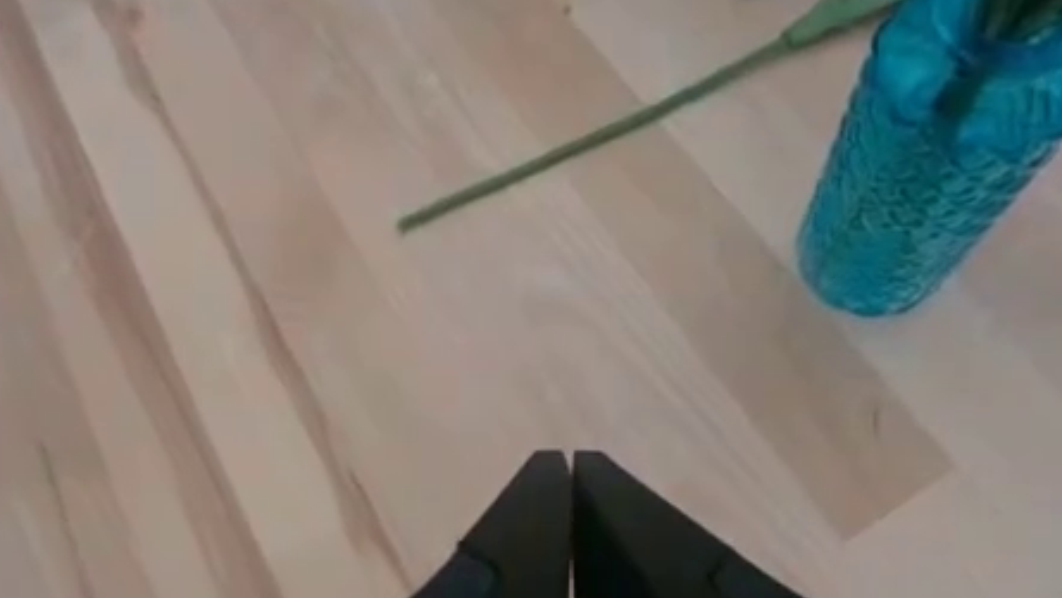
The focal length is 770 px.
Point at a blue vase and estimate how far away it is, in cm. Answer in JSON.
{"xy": [934, 163], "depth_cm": 20.0}
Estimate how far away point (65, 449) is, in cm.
33.7
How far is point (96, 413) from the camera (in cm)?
33.9
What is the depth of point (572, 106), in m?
0.34
